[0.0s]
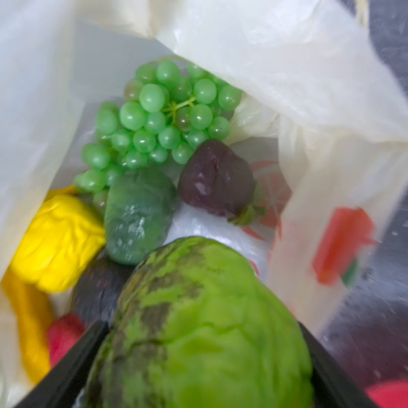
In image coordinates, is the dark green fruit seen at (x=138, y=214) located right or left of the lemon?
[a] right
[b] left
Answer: [a]
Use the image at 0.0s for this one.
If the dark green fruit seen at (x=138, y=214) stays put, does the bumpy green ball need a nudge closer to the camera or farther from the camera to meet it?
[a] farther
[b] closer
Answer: [a]
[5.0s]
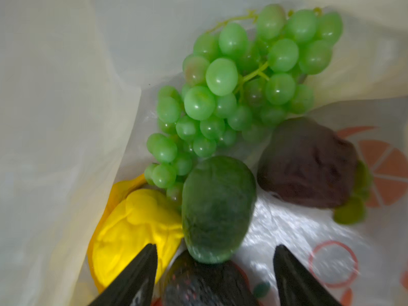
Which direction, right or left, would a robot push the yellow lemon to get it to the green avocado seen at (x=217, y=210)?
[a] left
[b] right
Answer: [b]
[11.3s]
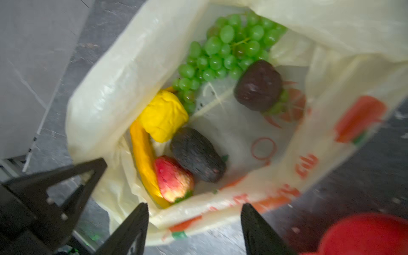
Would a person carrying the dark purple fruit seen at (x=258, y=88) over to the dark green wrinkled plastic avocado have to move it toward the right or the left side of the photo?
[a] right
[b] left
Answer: [b]
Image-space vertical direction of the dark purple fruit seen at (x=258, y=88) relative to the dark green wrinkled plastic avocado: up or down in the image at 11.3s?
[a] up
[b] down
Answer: [a]
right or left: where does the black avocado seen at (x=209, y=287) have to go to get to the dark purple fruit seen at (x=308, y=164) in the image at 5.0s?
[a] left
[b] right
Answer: [b]
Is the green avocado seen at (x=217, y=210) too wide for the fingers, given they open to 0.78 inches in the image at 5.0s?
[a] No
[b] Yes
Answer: [b]
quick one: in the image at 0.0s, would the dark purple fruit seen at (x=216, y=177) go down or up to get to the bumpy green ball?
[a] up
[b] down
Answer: [b]
